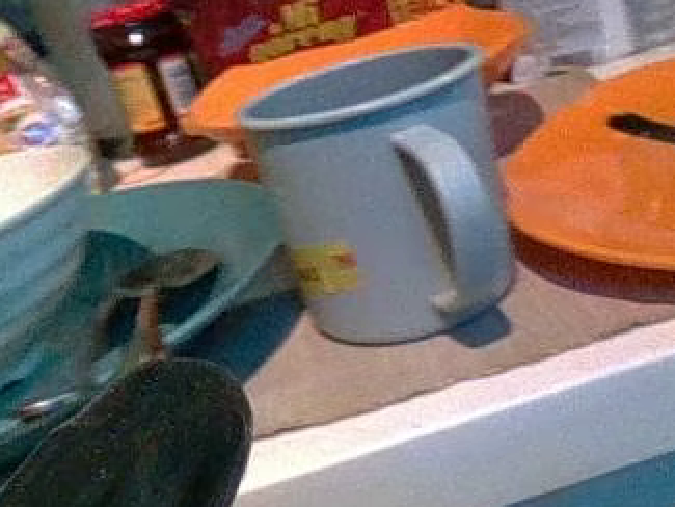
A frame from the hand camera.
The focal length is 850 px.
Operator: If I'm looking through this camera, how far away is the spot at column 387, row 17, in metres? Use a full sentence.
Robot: From where the picture was taken, the spot at column 387, row 17 is about 0.537 m away.
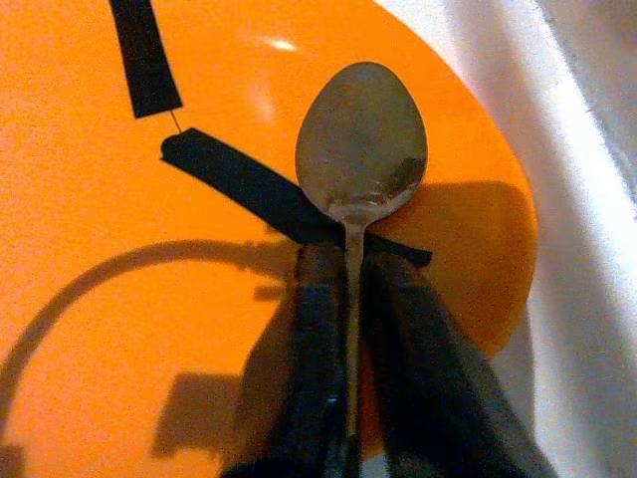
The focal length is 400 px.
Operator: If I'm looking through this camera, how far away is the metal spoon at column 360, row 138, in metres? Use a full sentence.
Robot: From where the picture was taken, the metal spoon at column 360, row 138 is about 0.120 m away.
